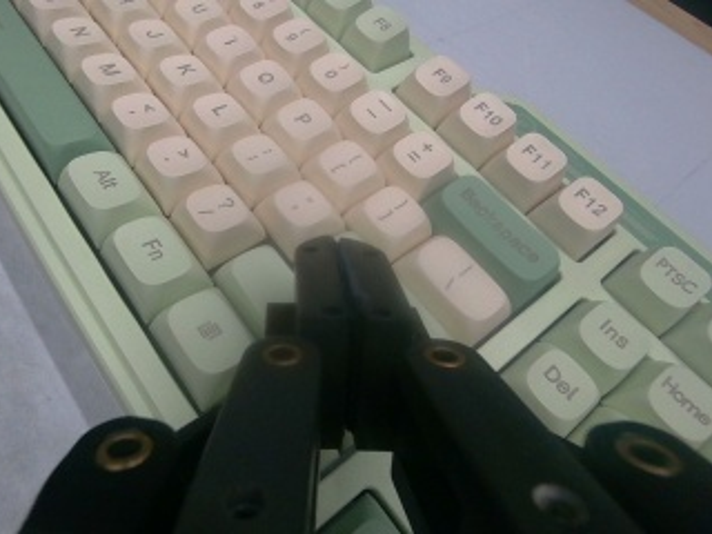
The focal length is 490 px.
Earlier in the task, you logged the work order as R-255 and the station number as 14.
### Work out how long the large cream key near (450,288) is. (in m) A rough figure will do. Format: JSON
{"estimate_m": 0.03}

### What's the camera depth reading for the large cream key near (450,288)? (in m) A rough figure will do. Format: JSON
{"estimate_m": 0.11}

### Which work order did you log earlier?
Work order R-255

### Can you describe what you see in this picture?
A black gripper is held over a green and cream computer keyboard resting on a pale surface.

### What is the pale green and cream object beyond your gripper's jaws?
It is a computer keyboard.

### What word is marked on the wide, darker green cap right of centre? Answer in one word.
Backspace

